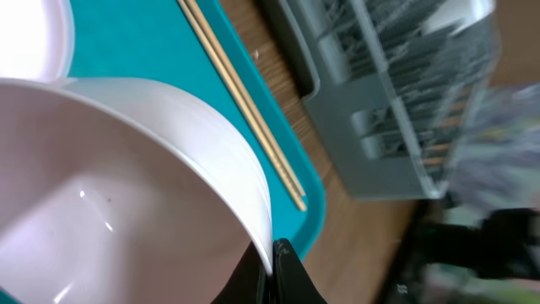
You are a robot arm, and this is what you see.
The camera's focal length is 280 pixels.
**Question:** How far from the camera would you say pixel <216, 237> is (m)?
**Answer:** 0.118 m

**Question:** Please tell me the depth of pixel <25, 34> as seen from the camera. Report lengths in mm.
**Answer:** 167 mm

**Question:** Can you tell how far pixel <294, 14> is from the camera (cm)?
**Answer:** 27.4 cm

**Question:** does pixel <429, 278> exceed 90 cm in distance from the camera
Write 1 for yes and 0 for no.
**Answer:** 0

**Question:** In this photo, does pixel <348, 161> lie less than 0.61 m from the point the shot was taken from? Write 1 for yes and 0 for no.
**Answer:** 1

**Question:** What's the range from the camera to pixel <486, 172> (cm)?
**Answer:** 86.9 cm

